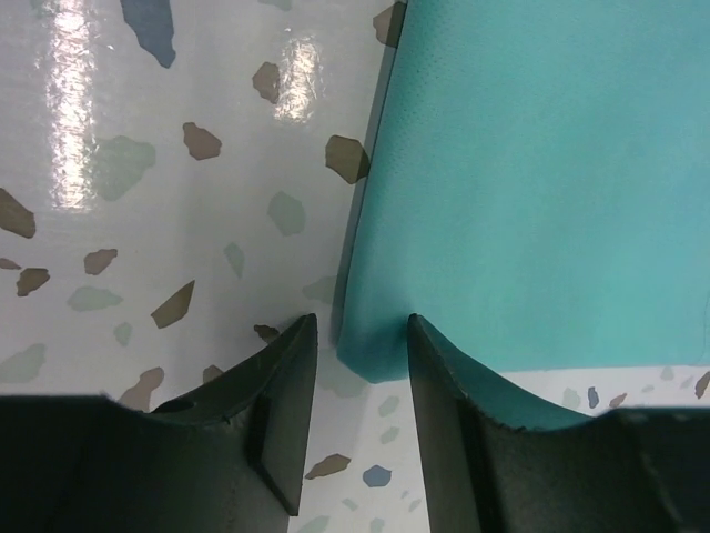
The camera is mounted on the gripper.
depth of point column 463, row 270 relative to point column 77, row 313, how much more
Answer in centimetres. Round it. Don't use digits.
three centimetres
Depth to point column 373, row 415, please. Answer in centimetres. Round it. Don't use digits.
eighteen centimetres
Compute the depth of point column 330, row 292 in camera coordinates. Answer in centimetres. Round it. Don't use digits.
fifteen centimetres
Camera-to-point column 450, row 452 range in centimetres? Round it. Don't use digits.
eight centimetres
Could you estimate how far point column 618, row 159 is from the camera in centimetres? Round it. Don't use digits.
sixteen centimetres
